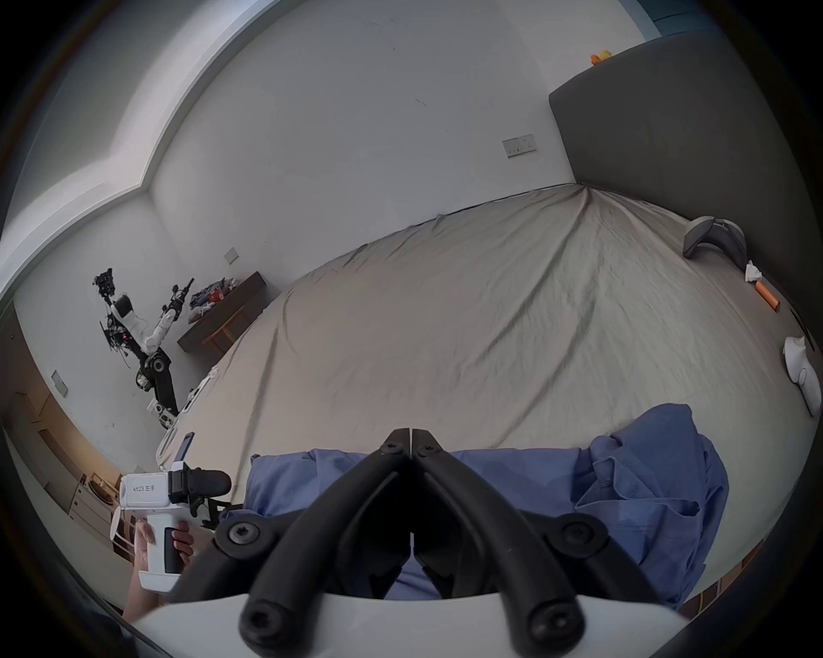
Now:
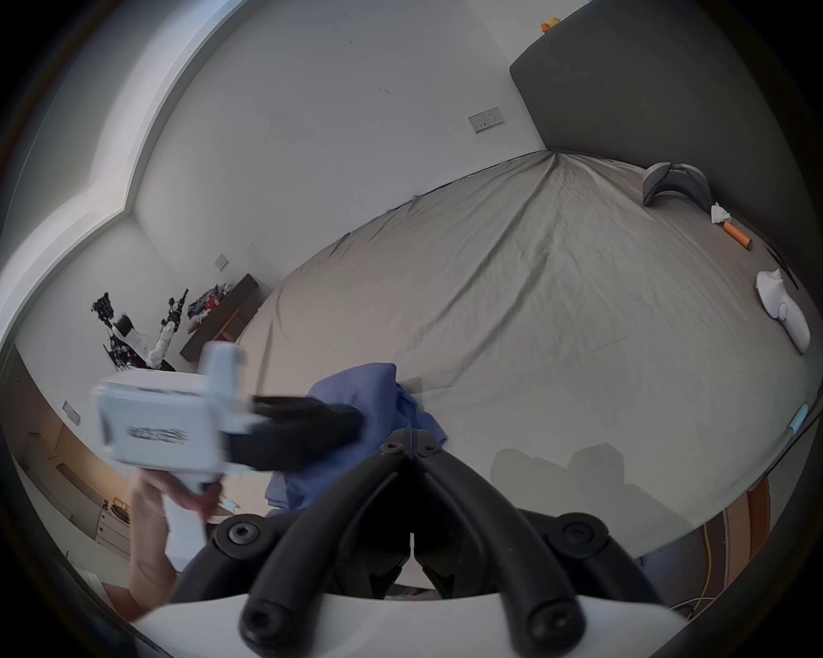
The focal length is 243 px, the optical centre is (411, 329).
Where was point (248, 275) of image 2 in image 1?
[257, 273]
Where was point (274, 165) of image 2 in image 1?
[299, 165]
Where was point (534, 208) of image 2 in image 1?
[574, 246]
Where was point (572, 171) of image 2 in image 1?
[608, 210]
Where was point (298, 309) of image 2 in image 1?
[308, 319]
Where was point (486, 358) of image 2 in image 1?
[536, 415]
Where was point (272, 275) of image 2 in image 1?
[281, 277]
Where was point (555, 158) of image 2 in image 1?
[587, 193]
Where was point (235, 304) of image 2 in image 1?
[240, 301]
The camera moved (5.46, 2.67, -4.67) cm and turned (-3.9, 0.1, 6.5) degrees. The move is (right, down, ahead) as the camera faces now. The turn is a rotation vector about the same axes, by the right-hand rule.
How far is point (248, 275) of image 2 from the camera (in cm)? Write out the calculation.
Same point in image 1: (257, 273)
Lens distortion: too large to triangulate
Depth: about 170.2 cm
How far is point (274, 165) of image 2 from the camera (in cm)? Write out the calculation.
Same point in image 1: (299, 165)
Lens distortion: too large to triangulate
Depth: about 113.8 cm
